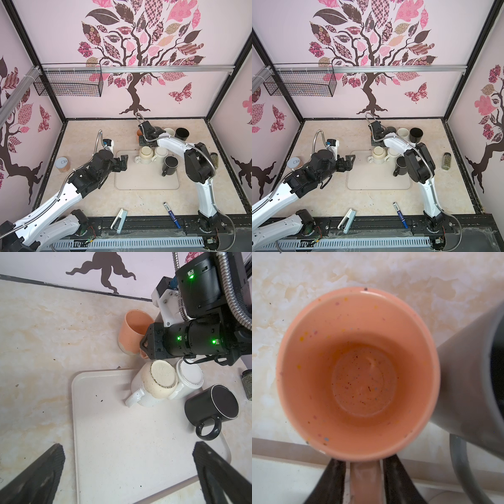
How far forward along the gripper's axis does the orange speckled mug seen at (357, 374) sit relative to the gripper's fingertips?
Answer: 0.073 meters in the pointing direction.
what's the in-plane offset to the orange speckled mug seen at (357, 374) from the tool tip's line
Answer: 0.005 meters left and 0.017 meters up in the gripper frame.
